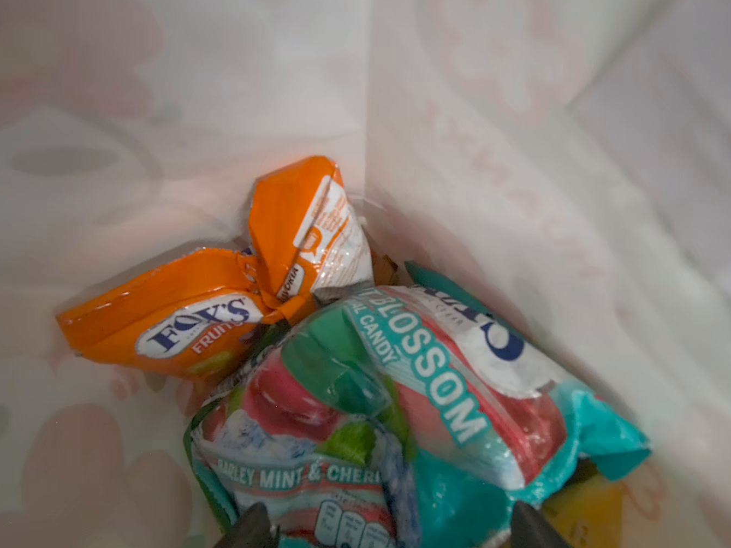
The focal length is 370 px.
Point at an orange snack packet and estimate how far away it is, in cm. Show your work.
Location: (176, 323)
Opposite edges: (109, 362), (350, 207)
Apparent span = √((350 − 109)² + (362 − 207)²) = 287 px
Actual span ≈ 9.6 cm
Depth = focal length × actual span ÷ apparent span = 370 × 9.6 ÷ 287 = 12.4 cm
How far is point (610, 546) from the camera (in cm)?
11.7
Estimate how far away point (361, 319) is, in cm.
12.6
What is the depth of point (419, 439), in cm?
11.1
